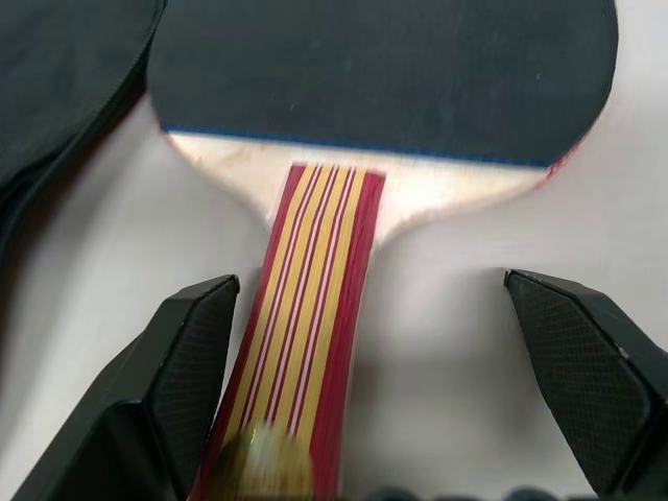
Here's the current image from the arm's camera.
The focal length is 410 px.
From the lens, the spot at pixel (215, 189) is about 13.0 cm away.
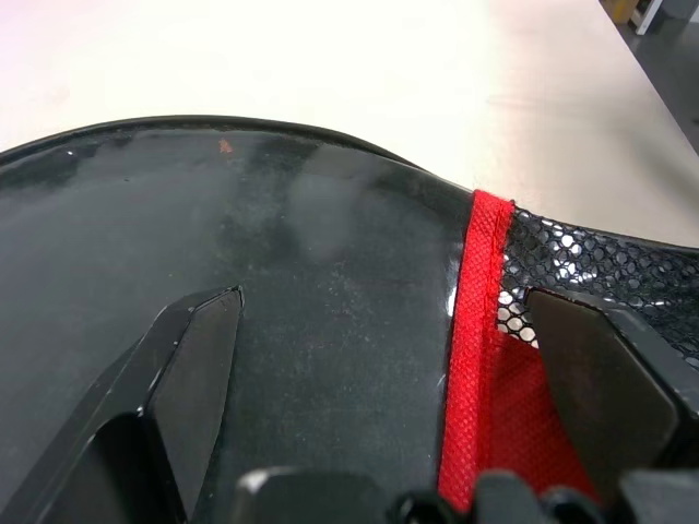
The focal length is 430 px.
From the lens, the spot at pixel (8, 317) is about 10.7 cm away.
